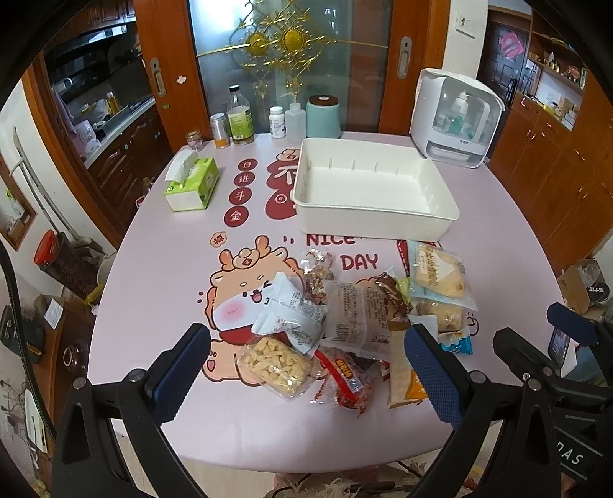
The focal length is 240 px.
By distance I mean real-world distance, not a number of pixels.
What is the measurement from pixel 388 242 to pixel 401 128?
0.55 meters

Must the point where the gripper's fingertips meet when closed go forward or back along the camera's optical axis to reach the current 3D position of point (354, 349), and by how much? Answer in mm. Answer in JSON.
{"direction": "forward", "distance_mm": 154}

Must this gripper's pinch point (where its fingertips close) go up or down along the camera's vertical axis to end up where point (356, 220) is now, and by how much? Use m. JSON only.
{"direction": "up", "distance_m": 0.103}

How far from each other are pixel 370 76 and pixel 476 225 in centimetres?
56.7

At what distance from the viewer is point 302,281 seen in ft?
1.30

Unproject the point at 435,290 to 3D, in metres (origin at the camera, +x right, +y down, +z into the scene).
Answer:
(0.205, 0.049, 0.328)

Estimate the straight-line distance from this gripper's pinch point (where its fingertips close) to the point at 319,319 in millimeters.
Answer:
195

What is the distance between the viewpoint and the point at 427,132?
54.9cm

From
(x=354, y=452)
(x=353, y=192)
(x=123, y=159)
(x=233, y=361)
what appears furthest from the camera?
(x=123, y=159)

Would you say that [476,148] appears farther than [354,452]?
Yes

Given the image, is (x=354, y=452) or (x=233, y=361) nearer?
(x=354, y=452)

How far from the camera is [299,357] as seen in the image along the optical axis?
300 millimetres

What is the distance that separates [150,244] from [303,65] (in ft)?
2.19

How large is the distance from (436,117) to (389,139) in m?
0.21

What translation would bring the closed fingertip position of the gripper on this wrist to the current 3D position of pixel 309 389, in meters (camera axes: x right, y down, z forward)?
(0.007, 0.149, 0.167)

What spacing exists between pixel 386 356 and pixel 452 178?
58.0 centimetres

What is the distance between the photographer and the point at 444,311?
1.072 feet

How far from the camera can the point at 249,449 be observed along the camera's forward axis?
24.5 cm

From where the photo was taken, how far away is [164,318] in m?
0.36

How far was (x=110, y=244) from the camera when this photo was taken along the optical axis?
1.09m

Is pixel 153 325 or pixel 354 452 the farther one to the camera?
pixel 153 325

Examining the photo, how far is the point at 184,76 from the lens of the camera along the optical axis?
505 mm

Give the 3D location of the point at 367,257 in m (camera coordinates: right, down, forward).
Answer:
(0.115, -0.004, 0.423)

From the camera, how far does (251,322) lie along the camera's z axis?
0.36 metres

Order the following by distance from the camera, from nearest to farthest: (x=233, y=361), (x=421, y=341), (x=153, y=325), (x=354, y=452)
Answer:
(x=421, y=341)
(x=354, y=452)
(x=233, y=361)
(x=153, y=325)

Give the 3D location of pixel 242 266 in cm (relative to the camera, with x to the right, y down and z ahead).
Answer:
(-11.2, 1.2, 41.6)

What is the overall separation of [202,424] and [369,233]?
435 millimetres
